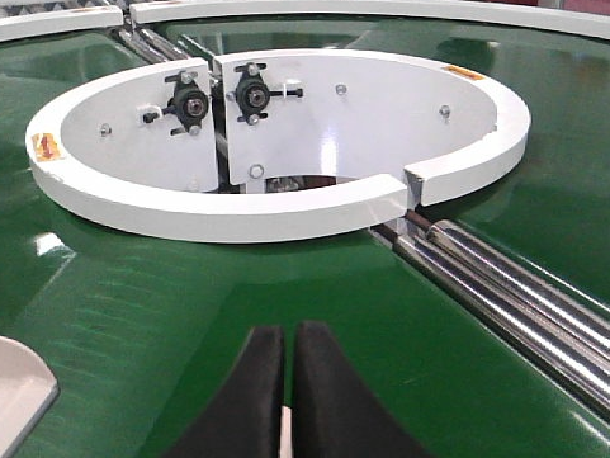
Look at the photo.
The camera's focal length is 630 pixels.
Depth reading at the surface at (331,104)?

109.5 centimetres

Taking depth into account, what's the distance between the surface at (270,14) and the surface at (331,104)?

57.8 centimetres

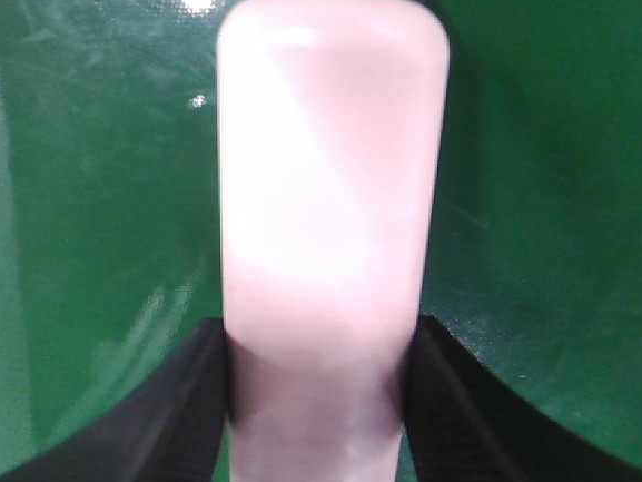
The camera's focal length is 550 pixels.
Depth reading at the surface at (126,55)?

14.3 centimetres

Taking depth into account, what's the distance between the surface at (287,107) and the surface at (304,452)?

7.2 centimetres

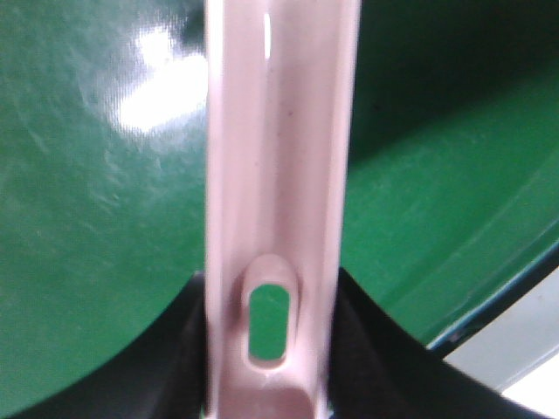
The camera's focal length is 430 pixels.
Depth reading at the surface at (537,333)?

18.8 centimetres

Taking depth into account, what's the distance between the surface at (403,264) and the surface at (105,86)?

15.5 centimetres

